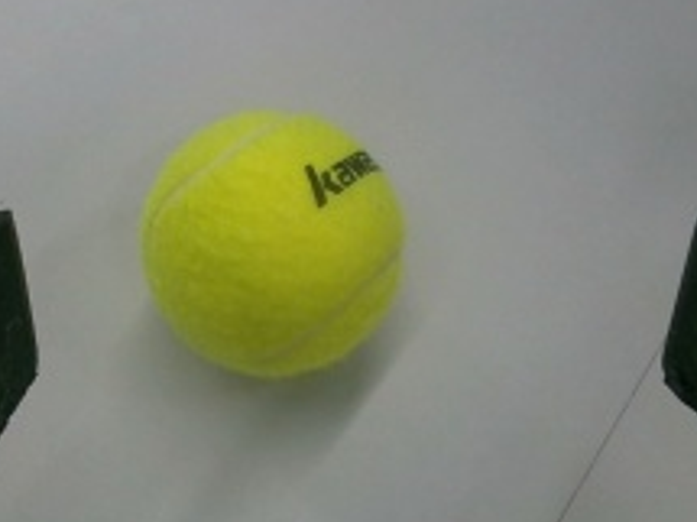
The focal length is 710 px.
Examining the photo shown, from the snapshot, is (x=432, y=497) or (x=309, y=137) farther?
(x=432, y=497)

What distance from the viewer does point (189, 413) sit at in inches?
7.31

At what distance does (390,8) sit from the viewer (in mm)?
280

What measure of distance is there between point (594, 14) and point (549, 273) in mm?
130

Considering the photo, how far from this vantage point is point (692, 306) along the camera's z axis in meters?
0.091

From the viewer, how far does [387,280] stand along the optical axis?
6.65 inches

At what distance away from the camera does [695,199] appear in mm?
257

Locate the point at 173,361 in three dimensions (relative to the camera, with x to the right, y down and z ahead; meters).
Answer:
(-0.049, 0.028, 0.192)

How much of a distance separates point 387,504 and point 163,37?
0.178m

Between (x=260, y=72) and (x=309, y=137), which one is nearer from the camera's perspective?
(x=309, y=137)

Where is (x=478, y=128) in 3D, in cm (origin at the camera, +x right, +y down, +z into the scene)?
(4.5, -4.7, 25.6)

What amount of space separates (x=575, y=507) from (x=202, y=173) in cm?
13.3

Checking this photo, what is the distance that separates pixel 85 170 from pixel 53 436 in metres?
0.086

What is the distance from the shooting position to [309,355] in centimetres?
16.6

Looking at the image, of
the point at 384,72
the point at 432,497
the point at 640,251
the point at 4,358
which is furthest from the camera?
the point at 384,72

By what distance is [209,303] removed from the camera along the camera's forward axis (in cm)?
15.4

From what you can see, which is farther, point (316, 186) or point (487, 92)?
point (487, 92)

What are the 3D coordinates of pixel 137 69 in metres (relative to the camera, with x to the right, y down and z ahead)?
(-0.073, -0.066, 0.244)

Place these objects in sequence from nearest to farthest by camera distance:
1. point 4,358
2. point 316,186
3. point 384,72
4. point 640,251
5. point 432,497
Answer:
point 4,358, point 316,186, point 432,497, point 640,251, point 384,72

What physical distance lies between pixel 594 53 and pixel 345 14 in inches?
3.91

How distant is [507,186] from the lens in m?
0.245

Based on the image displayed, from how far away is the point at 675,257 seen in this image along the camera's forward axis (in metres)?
0.242

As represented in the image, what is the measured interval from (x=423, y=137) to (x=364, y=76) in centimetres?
3.3
